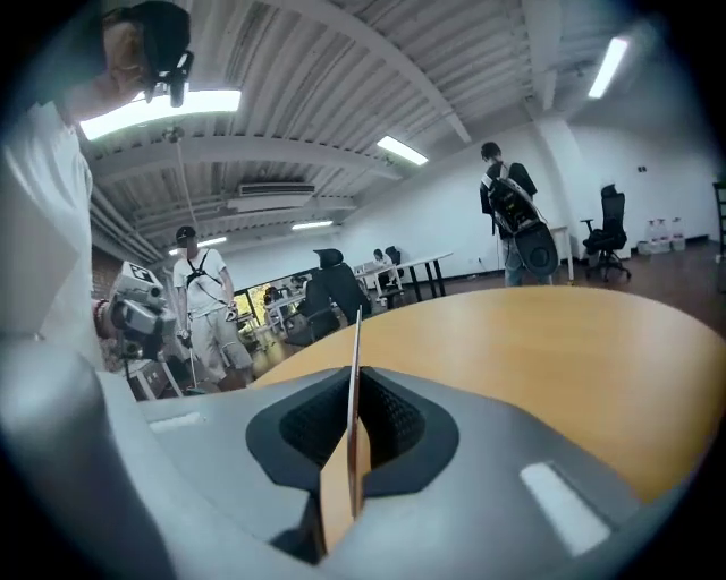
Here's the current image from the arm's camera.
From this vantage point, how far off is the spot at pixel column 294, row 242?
roughly 5.06 metres
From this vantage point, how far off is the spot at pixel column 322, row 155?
roughly 2.41 metres
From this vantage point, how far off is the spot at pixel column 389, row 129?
roughly 2.37 metres
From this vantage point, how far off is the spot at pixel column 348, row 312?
roughly 1.33 metres
